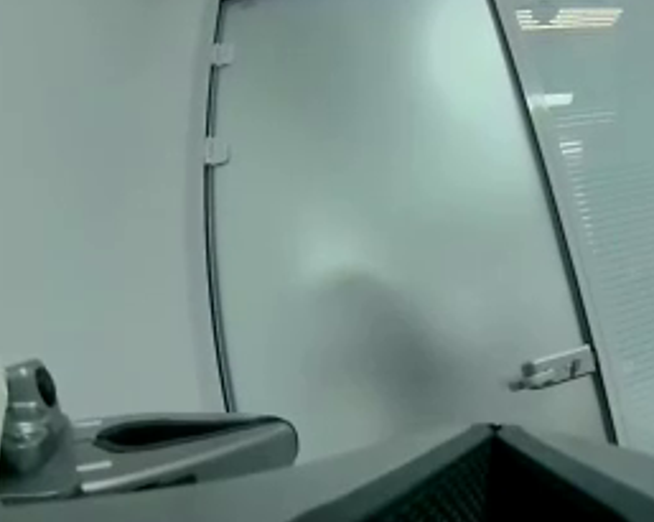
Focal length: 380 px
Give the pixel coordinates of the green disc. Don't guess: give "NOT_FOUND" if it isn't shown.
NOT_FOUND
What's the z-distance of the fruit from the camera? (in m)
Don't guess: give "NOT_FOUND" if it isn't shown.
NOT_FOUND
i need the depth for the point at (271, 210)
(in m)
1.003
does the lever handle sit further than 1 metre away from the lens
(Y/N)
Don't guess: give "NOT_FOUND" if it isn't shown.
N
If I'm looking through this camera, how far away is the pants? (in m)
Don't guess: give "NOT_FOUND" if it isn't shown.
NOT_FOUND
